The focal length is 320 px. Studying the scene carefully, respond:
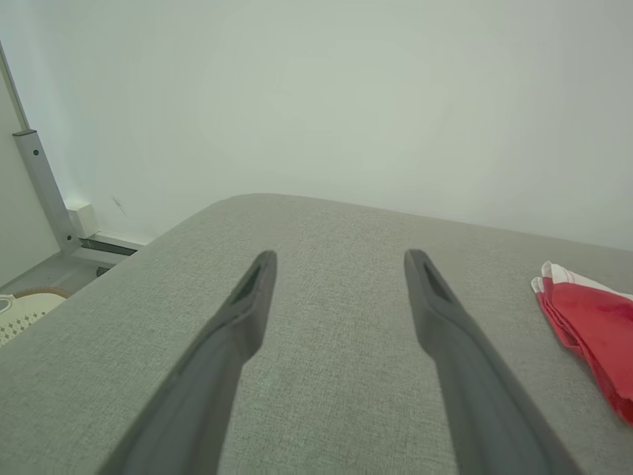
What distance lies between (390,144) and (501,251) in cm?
31.2

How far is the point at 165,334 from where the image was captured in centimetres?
26.4

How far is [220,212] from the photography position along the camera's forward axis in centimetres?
48.2

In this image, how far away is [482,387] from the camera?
0.201 feet

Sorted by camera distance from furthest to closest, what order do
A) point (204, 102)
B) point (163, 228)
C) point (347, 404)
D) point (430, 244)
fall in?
point (163, 228), point (204, 102), point (430, 244), point (347, 404)

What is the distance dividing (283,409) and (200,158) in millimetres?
652

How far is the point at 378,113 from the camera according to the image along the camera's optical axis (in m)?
0.586

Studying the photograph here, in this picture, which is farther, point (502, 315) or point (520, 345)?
point (502, 315)

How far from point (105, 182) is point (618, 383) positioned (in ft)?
3.374

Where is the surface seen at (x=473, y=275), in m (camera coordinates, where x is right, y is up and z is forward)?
(0.163, -0.039, 0.319)

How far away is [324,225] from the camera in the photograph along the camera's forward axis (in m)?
0.425

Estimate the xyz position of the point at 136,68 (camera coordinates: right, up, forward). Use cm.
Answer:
(-37.6, 35.4, 70.1)

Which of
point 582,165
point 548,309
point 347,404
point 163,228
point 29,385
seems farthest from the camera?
point 163,228

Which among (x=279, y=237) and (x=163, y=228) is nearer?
(x=279, y=237)

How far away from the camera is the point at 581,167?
516mm

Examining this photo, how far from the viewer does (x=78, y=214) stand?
0.880 meters

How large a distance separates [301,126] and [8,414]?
574 mm

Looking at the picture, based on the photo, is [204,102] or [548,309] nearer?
[548,309]

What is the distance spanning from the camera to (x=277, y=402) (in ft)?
0.690

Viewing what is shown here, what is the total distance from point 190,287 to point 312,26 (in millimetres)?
495

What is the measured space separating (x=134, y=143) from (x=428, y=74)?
2.175 ft

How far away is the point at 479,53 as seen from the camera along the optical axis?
0.501m

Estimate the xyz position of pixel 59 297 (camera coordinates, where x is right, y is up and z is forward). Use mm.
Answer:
(-488, -114, 624)
